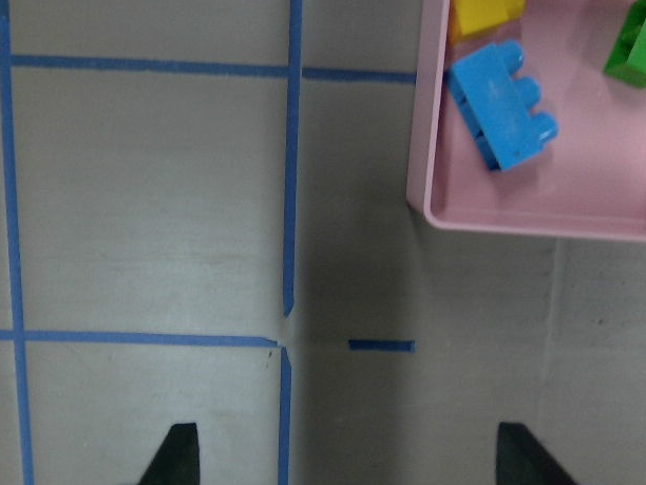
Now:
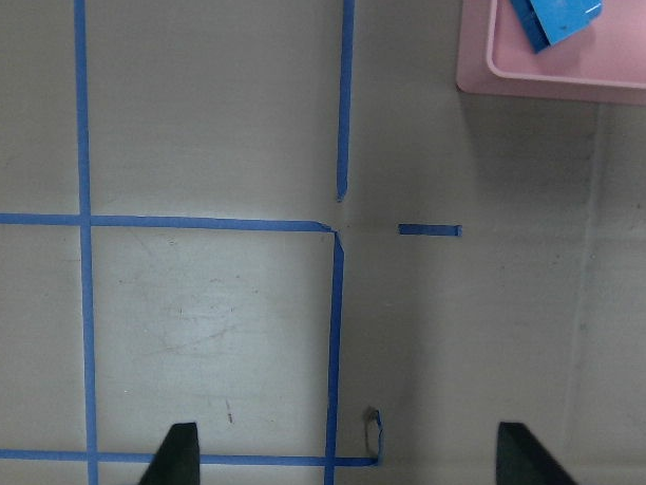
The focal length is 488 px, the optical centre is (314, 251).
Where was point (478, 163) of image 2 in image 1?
[432, 278]
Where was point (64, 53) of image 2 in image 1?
out of view
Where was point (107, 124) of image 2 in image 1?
[39, 237]
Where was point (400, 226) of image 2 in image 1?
[350, 342]
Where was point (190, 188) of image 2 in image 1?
[129, 303]
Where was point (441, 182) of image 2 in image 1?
[393, 297]
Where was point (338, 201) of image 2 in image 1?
[284, 318]
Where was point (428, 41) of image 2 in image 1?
[379, 154]
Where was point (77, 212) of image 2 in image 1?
[10, 327]
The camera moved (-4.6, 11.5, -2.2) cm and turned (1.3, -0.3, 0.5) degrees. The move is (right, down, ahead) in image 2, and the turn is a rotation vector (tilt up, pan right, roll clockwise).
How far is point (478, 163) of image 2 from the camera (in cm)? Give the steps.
Match in image 1: (432, 278)
Lens distortion: small
With the camera's turn undone = (432, 278) rotated by (-1.3, 0.3, -0.5) degrees = (435, 288)
Disparity in y = 288 - 163 = 125 px
Pixels from centre = 288 - 251 = 37 px
Depth = (focal length * move down - pixels from centre * move ahead) / disparity = (488 * 11.5 - 37 * (-2.2)) / 125 = (5612 - (-81.4)) / 125 = 5693.4 / 125 = 45.5 cm
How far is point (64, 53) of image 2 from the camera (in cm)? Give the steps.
Match in image 1: out of view, so can't triangulate
Depth ≈ 43.1 cm
